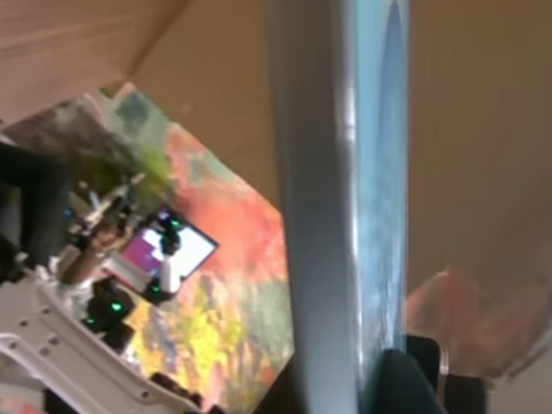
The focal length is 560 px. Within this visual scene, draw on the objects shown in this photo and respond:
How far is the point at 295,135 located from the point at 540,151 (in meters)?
0.930

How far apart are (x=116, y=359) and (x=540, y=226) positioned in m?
0.735

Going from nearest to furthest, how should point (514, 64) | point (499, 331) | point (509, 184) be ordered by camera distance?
point (514, 64) → point (509, 184) → point (499, 331)

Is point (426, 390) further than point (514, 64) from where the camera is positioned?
No

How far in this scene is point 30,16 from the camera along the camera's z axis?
0.535 meters

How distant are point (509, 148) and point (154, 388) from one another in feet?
2.216

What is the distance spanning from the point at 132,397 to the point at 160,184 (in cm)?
227.8

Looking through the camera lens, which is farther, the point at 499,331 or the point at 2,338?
the point at 499,331

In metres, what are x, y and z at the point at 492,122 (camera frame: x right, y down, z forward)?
(0.354, -0.139, 0.876)

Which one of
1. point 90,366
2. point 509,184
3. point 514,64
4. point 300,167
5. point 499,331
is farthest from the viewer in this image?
point 499,331

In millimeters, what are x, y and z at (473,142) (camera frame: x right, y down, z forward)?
(329, -107, 898)

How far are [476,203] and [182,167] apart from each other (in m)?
1.896

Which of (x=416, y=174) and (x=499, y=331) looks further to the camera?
(x=499, y=331)

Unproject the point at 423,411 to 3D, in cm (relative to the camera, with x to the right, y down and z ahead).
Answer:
(1.9, 2.6, 7.0)

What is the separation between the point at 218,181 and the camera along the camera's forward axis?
105.17 inches

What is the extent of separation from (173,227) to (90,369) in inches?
84.48

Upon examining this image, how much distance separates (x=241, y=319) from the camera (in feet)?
9.530

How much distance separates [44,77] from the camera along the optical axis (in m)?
0.694

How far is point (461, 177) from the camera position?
927 mm

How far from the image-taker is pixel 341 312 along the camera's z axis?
2.54 inches

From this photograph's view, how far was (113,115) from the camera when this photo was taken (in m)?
2.600

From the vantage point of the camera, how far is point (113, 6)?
67.9 cm

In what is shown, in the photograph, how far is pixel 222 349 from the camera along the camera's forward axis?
2.972m
